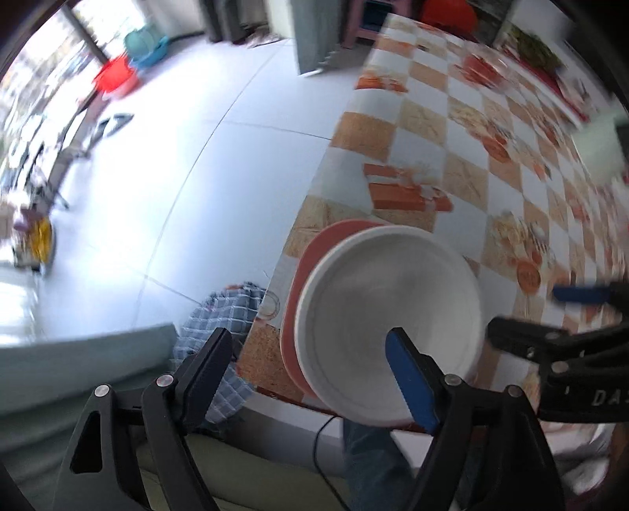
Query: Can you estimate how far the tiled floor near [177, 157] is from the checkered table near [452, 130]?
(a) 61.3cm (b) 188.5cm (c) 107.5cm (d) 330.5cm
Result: c
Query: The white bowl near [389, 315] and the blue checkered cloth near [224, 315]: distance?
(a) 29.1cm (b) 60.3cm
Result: b
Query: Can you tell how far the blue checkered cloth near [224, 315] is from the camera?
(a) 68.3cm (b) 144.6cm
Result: a
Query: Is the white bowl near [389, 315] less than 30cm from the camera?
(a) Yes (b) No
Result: a
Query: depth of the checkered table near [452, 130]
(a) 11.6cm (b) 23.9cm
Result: b
